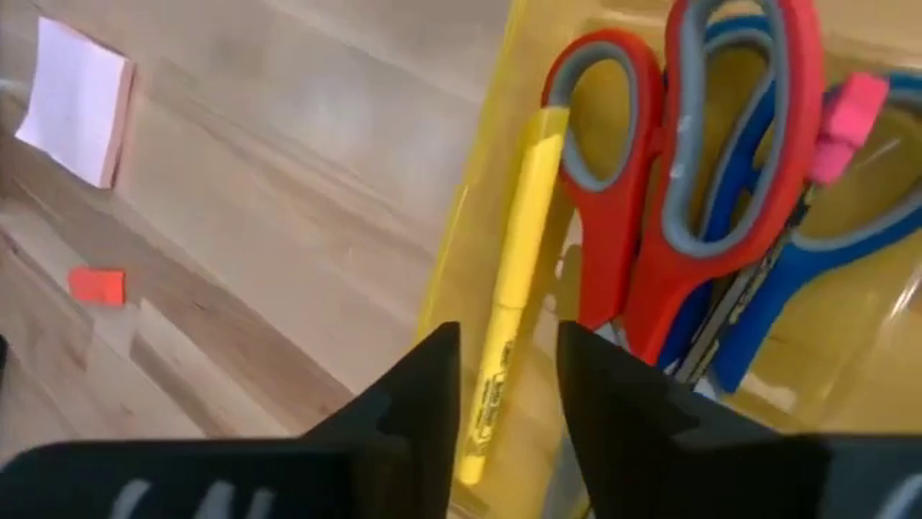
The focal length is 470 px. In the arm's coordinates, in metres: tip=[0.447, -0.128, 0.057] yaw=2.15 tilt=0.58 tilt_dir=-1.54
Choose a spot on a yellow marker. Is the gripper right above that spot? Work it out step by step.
Yellow marker: at (507, 294)
Spot straight below the gripper: (581, 304)
Offset right in the picture ≈ -0.022 m
Offset up in the picture ≈ 0.003 m
Picture right, in the arm's axes = (cos(yaw), sin(yaw)) = (cos(2.15), sin(2.15)) = (-0.547, 0.837)
Picture up, in the arm's axes = (-sin(yaw), cos(yaw)) = (-0.837, -0.547)
Move = offset right × picture right + offset up × picture up = -0.022 × (-0.547, 0.837) + 0.003 × (-0.837, -0.547) = (0.010, -0.020) m
Target = tip + move = (0.447, -0.128) + (0.010, -0.020) = (0.457, -0.148) m
Length of the move = √(0.010² + (-0.020)²) = 0.022 m
Lined up (within 0.02 m)? 0.022 ≥ 0.02, so no
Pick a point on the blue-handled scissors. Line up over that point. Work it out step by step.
Blue-handled scissors: at (801, 265)
Spot straight below the gripper: (581, 304)
Offset right in the picture ≈ 0.060 m
Offset up in the picture ≈ 0.016 m
Picture right, in the arm's axes = (cos(yaw), sin(yaw)) = (cos(2.15), sin(2.15)) = (-0.547, 0.837)
Picture up, in the arm's axes = (-sin(yaw), cos(yaw)) = (-0.837, -0.547)
Move = offset right × picture right + offset up × picture up = 0.060 × (-0.547, 0.837) + 0.016 × (-0.837, -0.547) = (-0.046, 0.041) m
Target = tip + move = (0.447, -0.128) + (-0.046, 0.041) = (0.401, -0.087) m
Length of the move = √((-0.046)² + 0.041²) = 0.062 m
Lined up already (within 0.02 m)? 0.062 ≥ 0.02, so no
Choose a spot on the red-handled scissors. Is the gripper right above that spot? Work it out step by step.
Red-handled scissors: at (633, 216)
Spot straight below the gripper: (581, 304)
Offset right in the picture ≈ 0.019 m
Offset up in the picture ≈ 0.028 m
Picture right, in the arm's axes = (cos(yaw), sin(yaw)) = (cos(2.15), sin(2.15)) = (-0.547, 0.837)
Picture up, in the arm's axes = (-sin(yaw), cos(yaw)) = (-0.837, -0.547)
Move = offset right × picture right + offset up × picture up = 0.019 × (-0.547, 0.837) + 0.028 × (-0.837, -0.547) = (-0.034, 0.001) m
Target = tip + move = (0.447, -0.128) + (-0.034, 0.001) = (0.413, -0.127) m
Length of the move = √((-0.034)² + 0.001²) = 0.034 m
Lined up (within 0.02 m)? 0.034 ≥ 0.02, so no
